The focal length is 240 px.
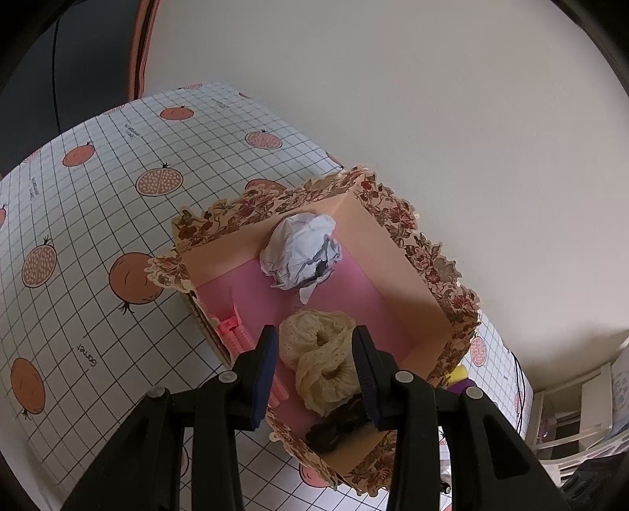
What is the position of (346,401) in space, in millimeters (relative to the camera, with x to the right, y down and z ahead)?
(35, 140, 227)

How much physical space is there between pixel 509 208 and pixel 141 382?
60.7 cm

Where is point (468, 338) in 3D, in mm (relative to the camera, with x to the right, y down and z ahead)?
(164, 73, 209)

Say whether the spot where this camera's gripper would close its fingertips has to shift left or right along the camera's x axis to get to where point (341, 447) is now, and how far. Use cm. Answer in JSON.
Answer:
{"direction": "right", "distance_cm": 2.8}

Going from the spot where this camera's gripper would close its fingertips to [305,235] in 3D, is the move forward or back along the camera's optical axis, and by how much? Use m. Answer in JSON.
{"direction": "forward", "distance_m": 0.099}

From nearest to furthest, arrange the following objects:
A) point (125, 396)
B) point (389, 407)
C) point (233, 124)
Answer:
point (389, 407) < point (125, 396) < point (233, 124)

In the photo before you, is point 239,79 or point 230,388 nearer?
point 230,388

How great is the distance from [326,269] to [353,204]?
4.20 inches

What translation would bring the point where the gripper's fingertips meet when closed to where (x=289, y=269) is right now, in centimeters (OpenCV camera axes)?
(-2.2, -3.5, 9.9)

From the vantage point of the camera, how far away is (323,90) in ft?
1.35

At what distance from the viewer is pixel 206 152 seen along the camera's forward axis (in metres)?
0.33

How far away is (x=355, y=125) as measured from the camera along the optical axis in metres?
0.43

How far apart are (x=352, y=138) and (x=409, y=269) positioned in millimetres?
320

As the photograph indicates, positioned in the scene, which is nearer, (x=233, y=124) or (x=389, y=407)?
(x=389, y=407)

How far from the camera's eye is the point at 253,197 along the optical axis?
17.5 centimetres

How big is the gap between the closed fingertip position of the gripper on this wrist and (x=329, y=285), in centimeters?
17.5

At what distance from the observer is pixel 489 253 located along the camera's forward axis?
406 mm

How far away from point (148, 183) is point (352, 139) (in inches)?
15.40

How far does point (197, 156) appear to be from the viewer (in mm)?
324

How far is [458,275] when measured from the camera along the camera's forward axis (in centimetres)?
23.6

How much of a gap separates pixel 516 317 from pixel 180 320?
0.66 m

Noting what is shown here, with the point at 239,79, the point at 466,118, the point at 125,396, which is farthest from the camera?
the point at 239,79

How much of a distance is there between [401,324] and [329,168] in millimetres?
311

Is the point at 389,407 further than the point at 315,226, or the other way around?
the point at 315,226

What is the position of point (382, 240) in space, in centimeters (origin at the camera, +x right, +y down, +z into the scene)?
(8.8, -3.7, 29.7)

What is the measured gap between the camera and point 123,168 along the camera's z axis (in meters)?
0.26

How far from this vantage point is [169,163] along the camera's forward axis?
0.29 m
